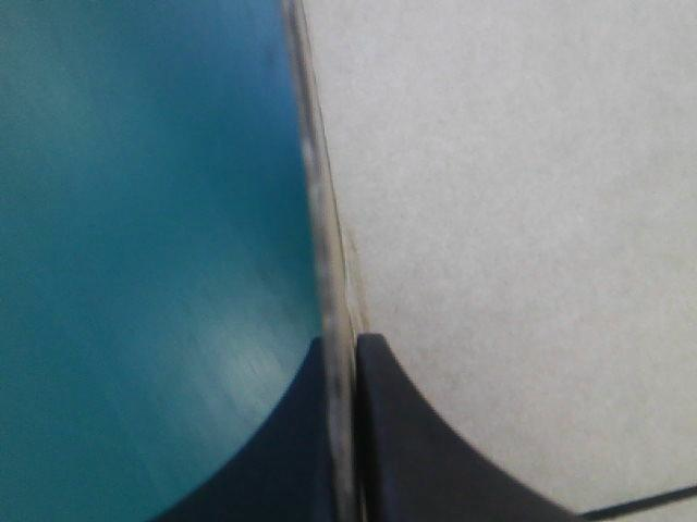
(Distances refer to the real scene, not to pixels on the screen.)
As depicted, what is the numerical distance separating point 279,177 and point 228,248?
0.03 m

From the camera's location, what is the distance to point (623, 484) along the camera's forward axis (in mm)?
202

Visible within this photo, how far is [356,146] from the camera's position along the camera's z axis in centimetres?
19.5

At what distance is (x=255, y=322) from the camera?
0.681 ft

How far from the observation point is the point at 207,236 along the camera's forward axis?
0.20m

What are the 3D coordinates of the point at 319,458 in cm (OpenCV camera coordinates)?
(-0.3, 3.0, 7.2)

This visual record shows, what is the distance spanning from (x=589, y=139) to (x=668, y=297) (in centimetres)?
6.4

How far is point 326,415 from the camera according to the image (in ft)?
0.27

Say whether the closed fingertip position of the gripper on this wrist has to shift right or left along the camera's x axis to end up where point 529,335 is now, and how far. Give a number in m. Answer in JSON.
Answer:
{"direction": "right", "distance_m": 0.067}

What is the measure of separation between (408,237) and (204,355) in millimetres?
92

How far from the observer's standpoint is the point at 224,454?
214 mm

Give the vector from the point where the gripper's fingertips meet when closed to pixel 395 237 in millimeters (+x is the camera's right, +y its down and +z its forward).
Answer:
(18, -30, 80)

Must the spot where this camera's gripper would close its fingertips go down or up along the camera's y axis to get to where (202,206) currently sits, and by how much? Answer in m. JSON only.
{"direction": "up", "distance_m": 0.042}

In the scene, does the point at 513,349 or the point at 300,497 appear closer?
the point at 300,497

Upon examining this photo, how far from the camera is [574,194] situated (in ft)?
0.64

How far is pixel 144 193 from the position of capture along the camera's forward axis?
206 mm

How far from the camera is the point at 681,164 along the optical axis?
191 millimetres

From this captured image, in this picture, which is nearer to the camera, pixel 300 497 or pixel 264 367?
pixel 300 497

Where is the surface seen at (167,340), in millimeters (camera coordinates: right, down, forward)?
(-69, 42, 211)

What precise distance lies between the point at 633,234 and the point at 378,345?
130 mm

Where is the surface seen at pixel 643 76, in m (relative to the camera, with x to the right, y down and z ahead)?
(0.104, -0.055, 0.189)

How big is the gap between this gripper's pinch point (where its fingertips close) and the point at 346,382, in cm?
1.6

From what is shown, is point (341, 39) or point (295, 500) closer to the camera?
point (295, 500)

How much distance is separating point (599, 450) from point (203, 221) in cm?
17.2

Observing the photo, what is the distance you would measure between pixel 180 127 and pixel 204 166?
1.7 cm
